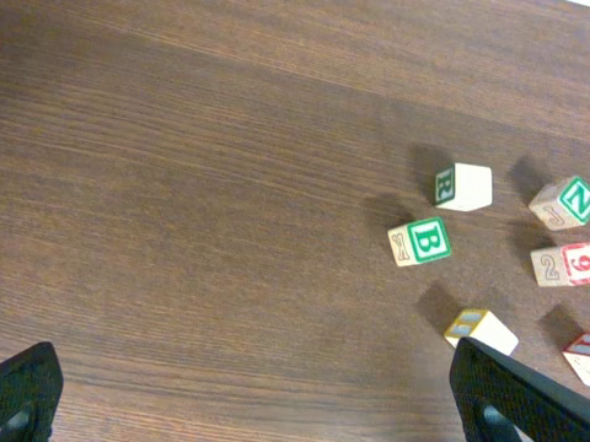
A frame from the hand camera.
1. Tell me if the surface at [354, 349] is nearer to the camera than 40cm. (Y/N)
Y.
2. Find the distance between the surface at [402, 186] and the camera. Report lengths in cm.
34.4
3. For this image, is the surface at [231, 222] less than 15cm away from the camera? (Y/N)
N.
4. Give an estimate of the distance between the surface at [48, 182] and the surface at [354, 349]. Report lengths in cm.
26.3
